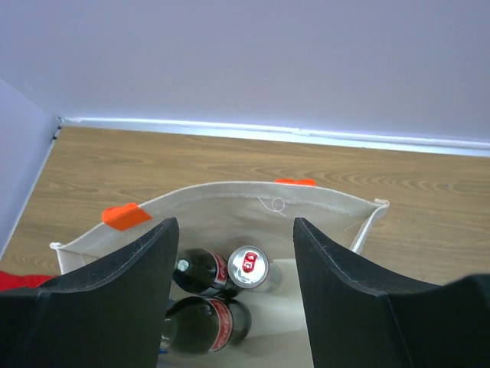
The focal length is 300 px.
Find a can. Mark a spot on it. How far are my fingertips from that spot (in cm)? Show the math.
Where the fingertips would meet: at (234, 225), depth ≈ 14.9 cm
Can: at (254, 272), depth ≈ 37.2 cm
Ahead = object depth - fingertip depth = 37.2 - 14.9 = 22.3 cm
Right of the fingertips ≈ 1.5 cm
Down from the fingertips ≈ 8.8 cm
Distance = √(ahead² + right² + down²) = √(22.3² + 1.5² + 8.8²) = 24.0 cm
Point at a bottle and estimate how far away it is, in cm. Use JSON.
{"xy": [200, 325], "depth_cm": 30.4}
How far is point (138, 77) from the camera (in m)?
0.546
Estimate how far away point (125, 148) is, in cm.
66.7
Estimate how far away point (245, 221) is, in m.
0.356
